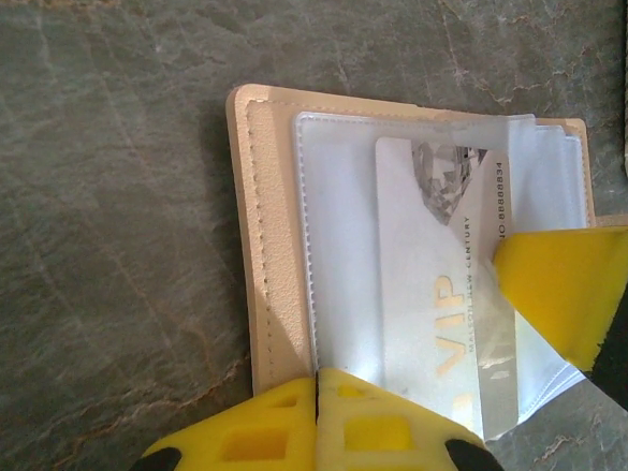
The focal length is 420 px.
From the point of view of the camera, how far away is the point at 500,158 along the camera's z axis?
0.13 meters

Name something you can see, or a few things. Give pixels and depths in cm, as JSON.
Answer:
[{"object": "whitish credit card", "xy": [432, 303], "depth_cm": 11.2}, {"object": "cream-beige card holder", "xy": [265, 249], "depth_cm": 8.9}]

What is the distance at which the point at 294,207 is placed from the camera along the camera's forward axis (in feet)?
0.30

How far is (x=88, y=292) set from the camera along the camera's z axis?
74 mm

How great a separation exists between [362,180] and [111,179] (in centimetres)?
5.5

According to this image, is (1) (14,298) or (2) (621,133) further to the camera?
(2) (621,133)

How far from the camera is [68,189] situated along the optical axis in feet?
0.24

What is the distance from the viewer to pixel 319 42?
0.349ft

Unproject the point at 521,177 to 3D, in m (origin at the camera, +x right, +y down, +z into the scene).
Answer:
(0.069, -0.019, 0.138)

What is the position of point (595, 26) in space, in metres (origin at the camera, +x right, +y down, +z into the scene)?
(0.138, -0.103, 0.205)

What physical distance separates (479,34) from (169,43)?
11.2cm

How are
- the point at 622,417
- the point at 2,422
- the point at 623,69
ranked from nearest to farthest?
the point at 2,422
the point at 622,417
the point at 623,69

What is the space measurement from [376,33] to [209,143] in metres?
0.06

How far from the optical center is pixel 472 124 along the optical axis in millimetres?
129

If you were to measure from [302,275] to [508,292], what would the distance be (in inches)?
2.53

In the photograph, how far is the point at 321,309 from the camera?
0.312 ft

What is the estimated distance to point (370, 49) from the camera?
0.382 ft

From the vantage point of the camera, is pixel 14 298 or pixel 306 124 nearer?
pixel 14 298
